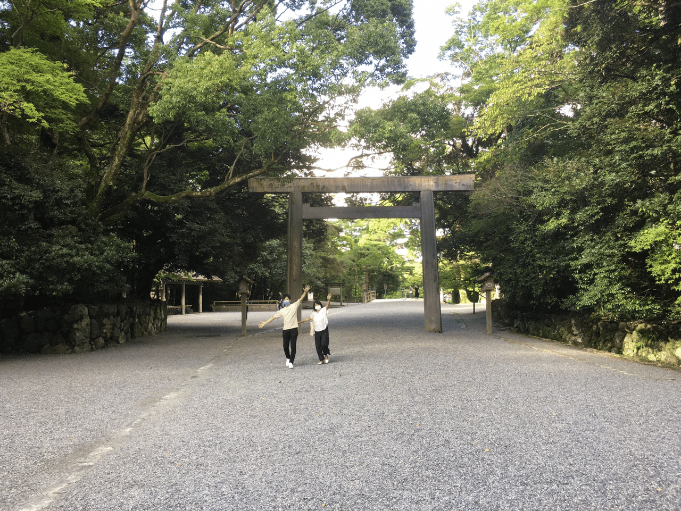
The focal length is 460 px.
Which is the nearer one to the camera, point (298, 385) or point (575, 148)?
point (298, 385)

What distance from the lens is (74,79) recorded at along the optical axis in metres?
12.6

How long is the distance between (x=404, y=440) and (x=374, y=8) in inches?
607

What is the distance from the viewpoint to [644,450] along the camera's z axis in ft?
12.9

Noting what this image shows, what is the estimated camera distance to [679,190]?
7.71m

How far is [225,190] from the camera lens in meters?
14.5

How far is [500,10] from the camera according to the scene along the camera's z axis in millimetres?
19891

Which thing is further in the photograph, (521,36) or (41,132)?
(521,36)

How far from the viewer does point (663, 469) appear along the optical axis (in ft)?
11.5

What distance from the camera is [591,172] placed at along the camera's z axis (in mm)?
9312

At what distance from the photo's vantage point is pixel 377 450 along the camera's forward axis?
13.3 ft

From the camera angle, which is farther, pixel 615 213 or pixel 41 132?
pixel 41 132

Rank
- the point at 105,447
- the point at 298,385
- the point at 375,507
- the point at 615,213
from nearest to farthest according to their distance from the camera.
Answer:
the point at 375,507, the point at 105,447, the point at 298,385, the point at 615,213

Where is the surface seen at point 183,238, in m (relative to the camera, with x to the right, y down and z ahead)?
(-4.69, -0.51, 13.81)

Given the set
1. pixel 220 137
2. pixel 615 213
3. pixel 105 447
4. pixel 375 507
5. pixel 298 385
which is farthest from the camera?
pixel 220 137

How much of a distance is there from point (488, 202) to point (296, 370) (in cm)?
871

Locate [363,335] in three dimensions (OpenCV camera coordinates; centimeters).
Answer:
(69, 238, 1380)

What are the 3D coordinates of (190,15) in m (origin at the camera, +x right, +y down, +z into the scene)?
(-3.86, -6.20, 11.95)

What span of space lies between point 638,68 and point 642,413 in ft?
23.7

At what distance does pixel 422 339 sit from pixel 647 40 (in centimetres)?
827

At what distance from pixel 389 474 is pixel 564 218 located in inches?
335

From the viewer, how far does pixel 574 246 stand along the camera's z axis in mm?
10336

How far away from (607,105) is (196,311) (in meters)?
30.0
